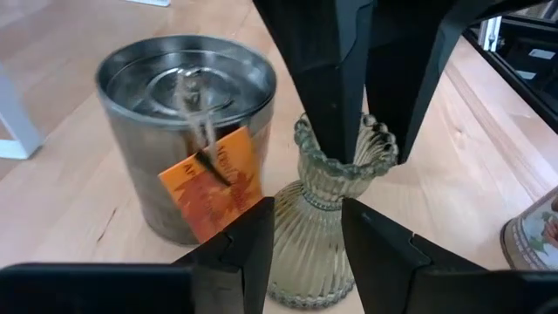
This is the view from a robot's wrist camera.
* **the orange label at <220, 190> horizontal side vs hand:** left
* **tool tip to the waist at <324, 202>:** 15mm
